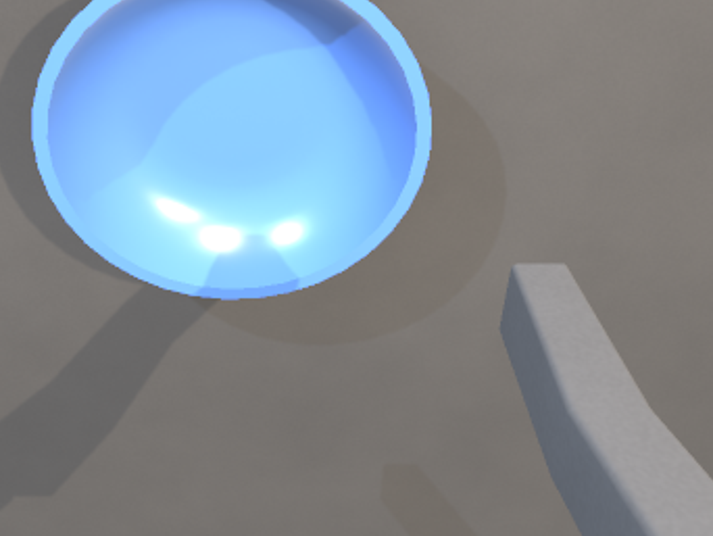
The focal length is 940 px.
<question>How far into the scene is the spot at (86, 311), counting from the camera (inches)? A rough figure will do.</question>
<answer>It's 9 inches away.</answer>
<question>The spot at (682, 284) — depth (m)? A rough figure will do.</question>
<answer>0.25 metres, roughly.</answer>
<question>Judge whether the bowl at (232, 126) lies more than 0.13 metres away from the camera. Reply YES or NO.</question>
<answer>YES</answer>
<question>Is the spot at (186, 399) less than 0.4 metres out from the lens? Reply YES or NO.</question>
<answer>YES</answer>
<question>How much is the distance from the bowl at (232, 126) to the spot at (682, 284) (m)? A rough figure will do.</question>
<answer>Looks like 0.12 metres.</answer>
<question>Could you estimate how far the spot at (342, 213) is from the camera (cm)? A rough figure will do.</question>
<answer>21 centimetres.</answer>
